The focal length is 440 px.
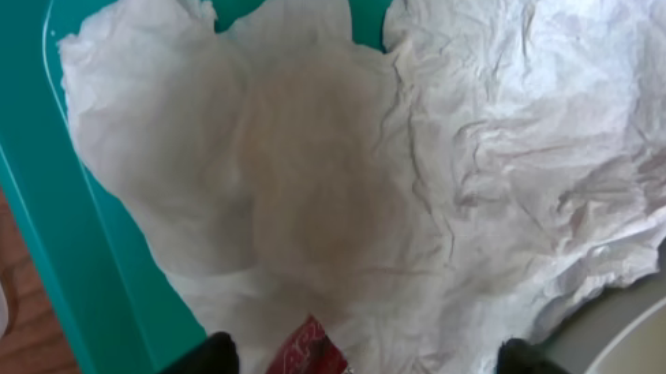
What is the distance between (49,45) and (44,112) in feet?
0.066

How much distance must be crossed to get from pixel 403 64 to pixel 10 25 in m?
0.113

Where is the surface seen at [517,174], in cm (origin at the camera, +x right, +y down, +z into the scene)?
(5.0, -0.3, 11.5)

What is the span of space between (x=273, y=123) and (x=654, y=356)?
15.2 centimetres

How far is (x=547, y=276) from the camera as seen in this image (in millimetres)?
112

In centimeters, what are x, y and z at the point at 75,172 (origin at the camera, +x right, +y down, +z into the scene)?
(-8.3, -0.5, 15.1)

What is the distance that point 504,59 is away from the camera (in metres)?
0.114

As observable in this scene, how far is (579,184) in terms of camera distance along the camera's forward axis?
12.1 cm

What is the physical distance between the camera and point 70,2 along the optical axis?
0.136 m

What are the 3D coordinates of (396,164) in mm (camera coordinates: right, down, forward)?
(17, -6, 117)

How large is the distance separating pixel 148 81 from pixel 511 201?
99 millimetres

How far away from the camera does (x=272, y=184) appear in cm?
11.9

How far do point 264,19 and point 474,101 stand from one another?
61 millimetres

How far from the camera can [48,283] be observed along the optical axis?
0.149 m

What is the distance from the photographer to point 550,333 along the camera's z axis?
0.117 metres

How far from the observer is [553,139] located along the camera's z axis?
0.118 metres

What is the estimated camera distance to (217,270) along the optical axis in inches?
5.00

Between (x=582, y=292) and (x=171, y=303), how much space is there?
5.29 inches
